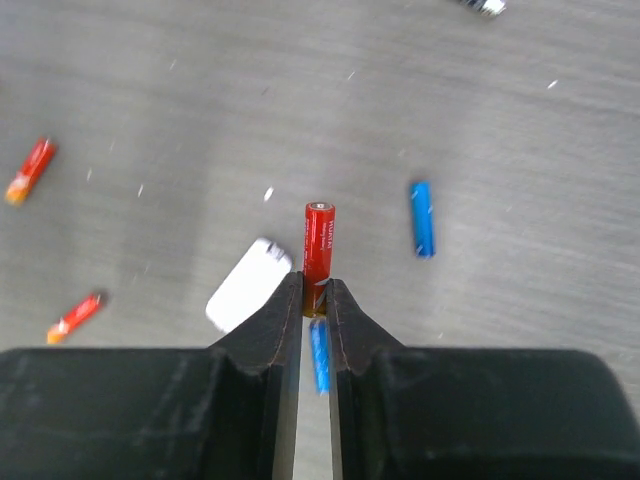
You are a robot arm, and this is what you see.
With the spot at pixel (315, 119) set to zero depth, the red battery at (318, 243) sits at -9 cm.
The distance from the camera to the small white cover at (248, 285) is 24 cm.
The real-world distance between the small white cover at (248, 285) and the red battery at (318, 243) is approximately 11 cm.
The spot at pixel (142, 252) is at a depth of 24 cm.
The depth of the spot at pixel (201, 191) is 24 cm.
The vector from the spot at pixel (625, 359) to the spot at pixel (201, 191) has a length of 27 cm.
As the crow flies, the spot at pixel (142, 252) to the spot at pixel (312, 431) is 15 cm.
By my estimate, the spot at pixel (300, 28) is 22 cm from the camera.
